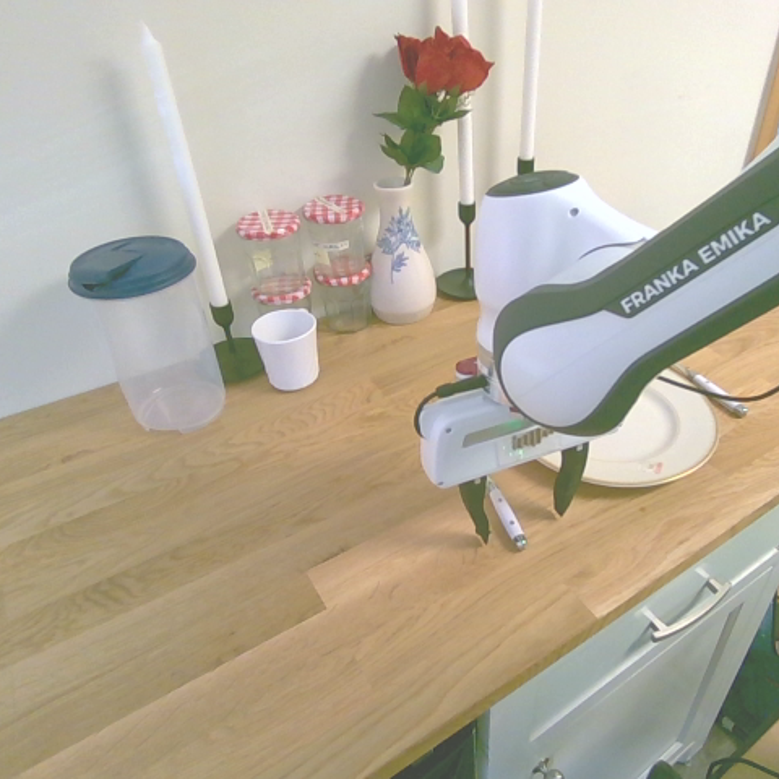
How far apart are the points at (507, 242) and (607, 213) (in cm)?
7.2
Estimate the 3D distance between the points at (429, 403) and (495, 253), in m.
0.139
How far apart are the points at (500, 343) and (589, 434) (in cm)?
7.8
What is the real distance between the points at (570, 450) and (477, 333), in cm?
16.2
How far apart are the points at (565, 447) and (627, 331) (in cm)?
26.7
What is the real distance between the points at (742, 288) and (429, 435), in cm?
29.6
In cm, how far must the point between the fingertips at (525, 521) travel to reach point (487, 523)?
5.4
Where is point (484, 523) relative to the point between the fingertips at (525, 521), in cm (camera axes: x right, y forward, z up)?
-4.3, -3.8, 0.6
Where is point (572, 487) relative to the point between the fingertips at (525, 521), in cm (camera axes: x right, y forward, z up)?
4.5, -1.6, 3.7
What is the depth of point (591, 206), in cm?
44.1
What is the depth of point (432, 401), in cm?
53.3
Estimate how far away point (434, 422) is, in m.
0.533
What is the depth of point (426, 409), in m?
0.530
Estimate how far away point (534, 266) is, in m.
0.456
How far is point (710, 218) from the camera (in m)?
0.302
